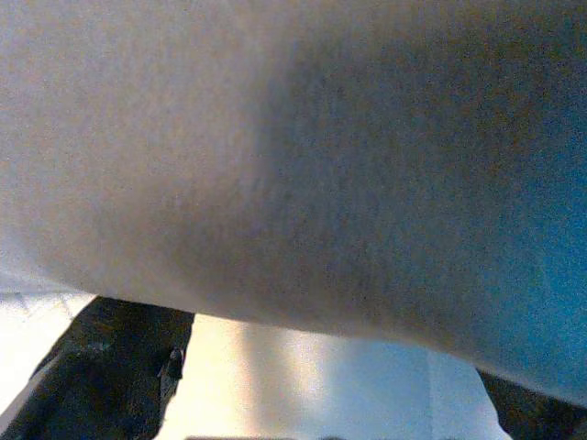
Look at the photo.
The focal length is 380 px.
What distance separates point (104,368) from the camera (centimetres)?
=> 6.0
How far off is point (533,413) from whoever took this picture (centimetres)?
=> 6.3
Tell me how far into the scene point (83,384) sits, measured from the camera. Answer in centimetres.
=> 5.8
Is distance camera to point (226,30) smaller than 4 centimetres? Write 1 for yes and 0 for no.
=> 0
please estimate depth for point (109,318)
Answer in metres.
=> 0.064
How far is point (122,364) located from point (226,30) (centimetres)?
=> 5.9
